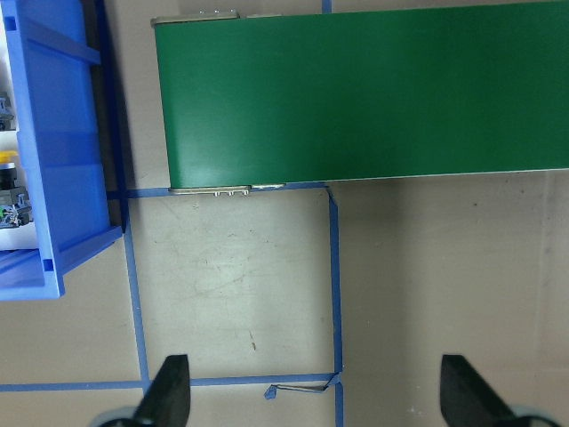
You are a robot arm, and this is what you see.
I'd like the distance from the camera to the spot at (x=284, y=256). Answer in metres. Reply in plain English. Judging by eye, the spot at (x=284, y=256) is 0.481 m from the camera.
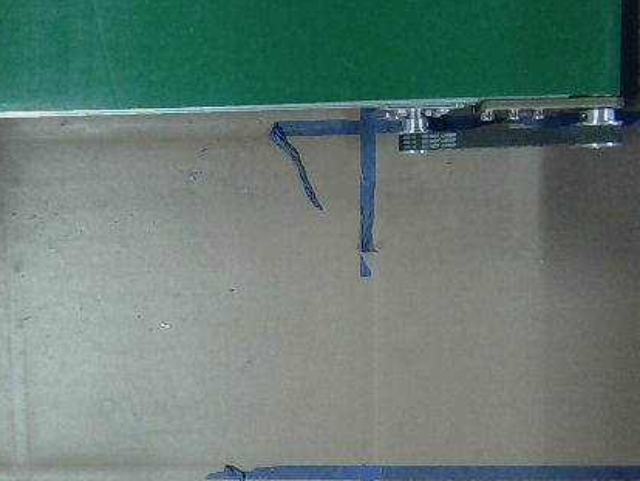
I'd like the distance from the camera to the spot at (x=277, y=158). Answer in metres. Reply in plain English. Judging by eye, the spot at (x=277, y=158) is 0.487 m from the camera.
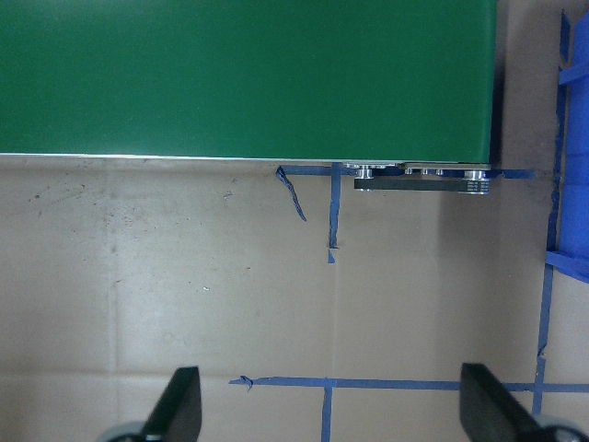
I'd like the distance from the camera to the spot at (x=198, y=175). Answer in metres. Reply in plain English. Judging by eye, the spot at (x=198, y=175) is 0.468 m from the camera.
